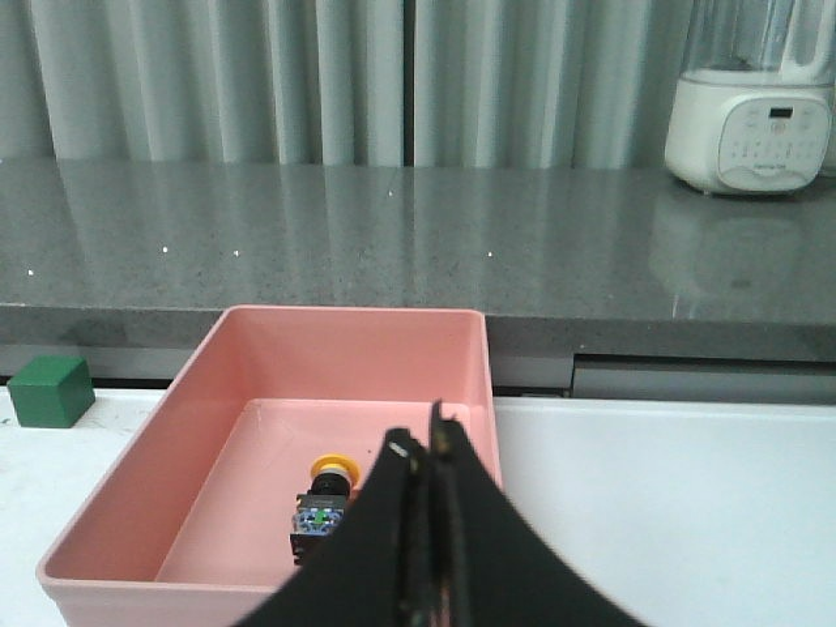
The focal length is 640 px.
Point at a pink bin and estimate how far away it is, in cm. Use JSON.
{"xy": [197, 379], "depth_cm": 51.8}
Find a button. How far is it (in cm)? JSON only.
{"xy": [324, 499], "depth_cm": 46.3}
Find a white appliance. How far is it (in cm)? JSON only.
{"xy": [747, 118], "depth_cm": 90.7}
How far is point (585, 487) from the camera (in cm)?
53.3
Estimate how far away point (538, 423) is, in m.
0.61
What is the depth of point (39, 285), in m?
0.67
